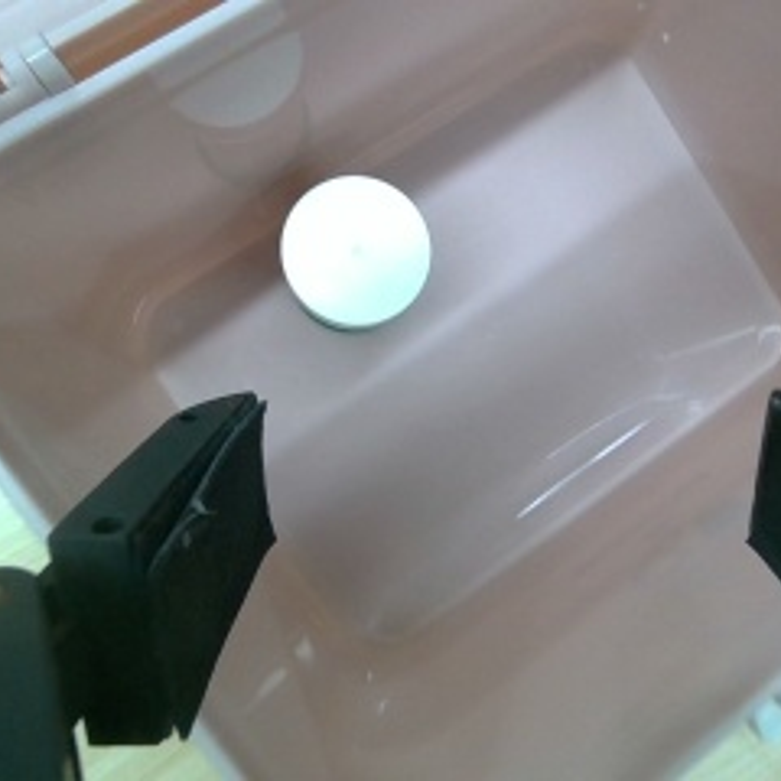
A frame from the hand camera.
(1) gripper aperture needed for the white cap, in inches?
Solution: 1.6 inches.
(2) how far away is the white cap from the camera in this shot
Answer in inches.
Solution: 7.4 inches.
